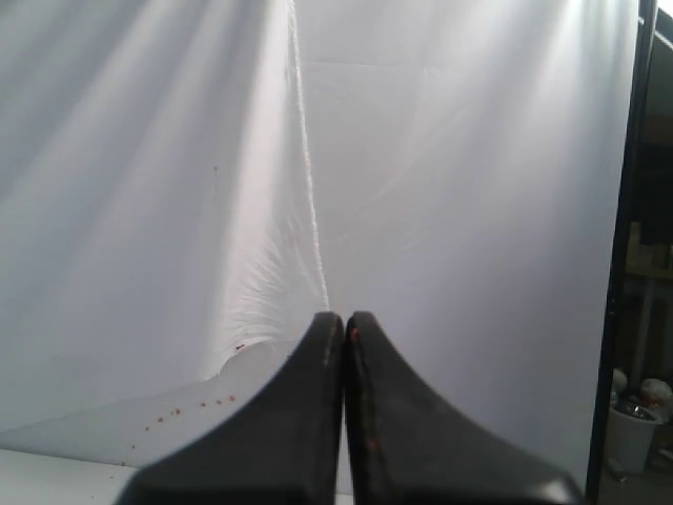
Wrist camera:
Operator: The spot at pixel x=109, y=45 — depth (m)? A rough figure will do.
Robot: 0.79 metres.
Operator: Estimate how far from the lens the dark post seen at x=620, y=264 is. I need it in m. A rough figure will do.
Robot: 0.79 metres.
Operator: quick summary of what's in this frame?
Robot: A wrist or gripper camera view with dark gripper fingers at the bottom, facing a large hanging translucent sheet with a seam and some small reddish spots, with a dark post and a cluttered area with a bucket-like container on the right.
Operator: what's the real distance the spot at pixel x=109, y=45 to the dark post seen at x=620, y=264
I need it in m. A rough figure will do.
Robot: 0.84 metres.
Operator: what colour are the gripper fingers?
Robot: They're black.
